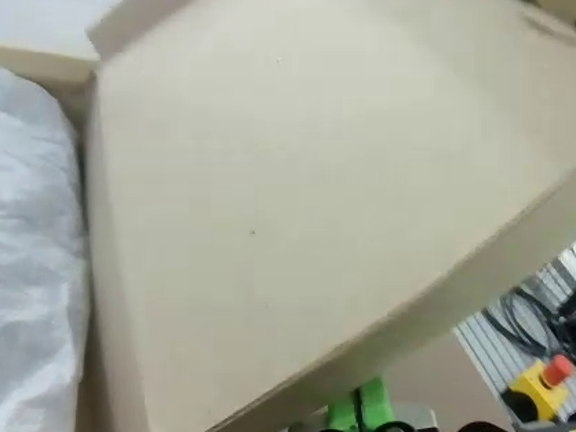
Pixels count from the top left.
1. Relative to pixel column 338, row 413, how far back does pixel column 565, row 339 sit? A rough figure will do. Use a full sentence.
The depth gap between pixel column 338, row 413 and the farther pixel column 565, row 339 is 758mm.
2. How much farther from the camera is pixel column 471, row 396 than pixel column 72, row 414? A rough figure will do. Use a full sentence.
Measured from the camera, pixel column 471, row 396 sits behind pixel column 72, row 414 by 237mm.
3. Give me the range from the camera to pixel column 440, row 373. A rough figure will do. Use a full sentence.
The distance between the lens and pixel column 440, row 373 is 442mm.
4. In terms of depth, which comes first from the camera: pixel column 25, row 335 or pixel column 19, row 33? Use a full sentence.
For pixel column 25, row 335 versus pixel column 19, row 33, closer to the camera is pixel column 25, row 335.
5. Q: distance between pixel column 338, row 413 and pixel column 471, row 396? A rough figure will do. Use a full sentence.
Measured point to point, pixel column 338, row 413 and pixel column 471, row 396 are 374mm apart.
